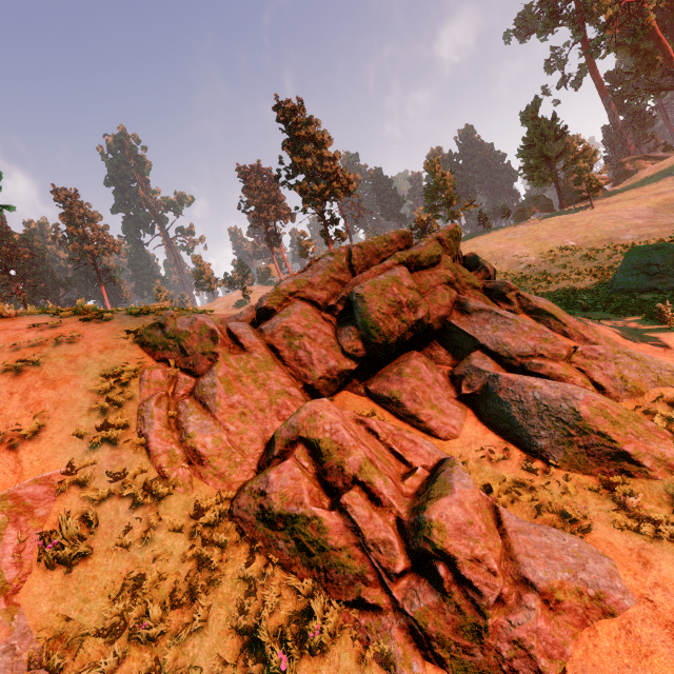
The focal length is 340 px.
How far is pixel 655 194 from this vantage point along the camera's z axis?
39219 mm

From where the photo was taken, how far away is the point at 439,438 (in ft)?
23.1

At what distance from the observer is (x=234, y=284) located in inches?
2891

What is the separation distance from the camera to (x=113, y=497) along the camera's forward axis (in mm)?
5191

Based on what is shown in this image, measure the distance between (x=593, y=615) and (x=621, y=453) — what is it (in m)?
3.00

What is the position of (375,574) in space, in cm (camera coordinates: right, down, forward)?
(49, 305, 433)

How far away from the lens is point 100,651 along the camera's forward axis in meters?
3.97

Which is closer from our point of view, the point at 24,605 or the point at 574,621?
the point at 574,621

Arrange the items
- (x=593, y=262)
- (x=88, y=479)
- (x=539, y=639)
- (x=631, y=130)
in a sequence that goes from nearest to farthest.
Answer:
(x=539, y=639), (x=88, y=479), (x=593, y=262), (x=631, y=130)

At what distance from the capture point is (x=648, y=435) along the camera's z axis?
231 inches

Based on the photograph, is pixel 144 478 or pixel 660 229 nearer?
pixel 144 478

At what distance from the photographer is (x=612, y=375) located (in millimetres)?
7125

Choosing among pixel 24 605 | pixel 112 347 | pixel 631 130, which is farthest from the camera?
pixel 631 130

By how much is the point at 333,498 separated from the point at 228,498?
1.74 m

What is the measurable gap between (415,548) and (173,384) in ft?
18.0

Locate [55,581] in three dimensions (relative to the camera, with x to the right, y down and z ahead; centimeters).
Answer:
(-363, 316, 434)

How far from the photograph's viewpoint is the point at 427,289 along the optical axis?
362 inches

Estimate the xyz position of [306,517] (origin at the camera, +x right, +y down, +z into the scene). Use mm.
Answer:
(-414, 2489, 4645)

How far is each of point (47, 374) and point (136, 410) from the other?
190 centimetres

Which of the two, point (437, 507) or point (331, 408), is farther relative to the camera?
point (331, 408)

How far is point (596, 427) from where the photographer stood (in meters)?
5.98

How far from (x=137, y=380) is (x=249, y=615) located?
15.5 ft

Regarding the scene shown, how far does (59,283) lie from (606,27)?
10231 cm
